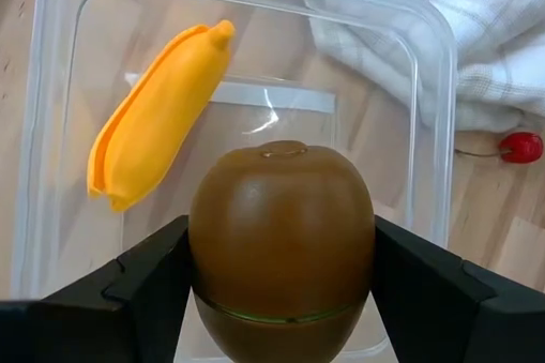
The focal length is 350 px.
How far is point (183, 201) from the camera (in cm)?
19.6
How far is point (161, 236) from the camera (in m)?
0.088
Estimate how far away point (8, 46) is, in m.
0.178
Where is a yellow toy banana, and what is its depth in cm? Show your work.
Pixel: (145, 132)
Opposite edges: (107, 196), (206, 27)
Span in pixels = sqrt((206 - 107)^2 + (196 - 27)^2) = 196 px
Physical span ≈ 8.9 cm
Depth = focal length * physical span / span in pixels = 350 * 8.9 / 196 = 15.9 cm
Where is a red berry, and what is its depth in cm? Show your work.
Pixel: (520, 147)
Opposite edges: (521, 132), (521, 163)
Span in pixels = 163 - 132 = 31 px
Physical span ≈ 2.1 cm
Depth = focal length * physical span / span in pixels = 350 * 2.1 / 31 = 23.7 cm
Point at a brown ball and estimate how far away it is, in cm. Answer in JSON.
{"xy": [283, 217], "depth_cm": 7.9}
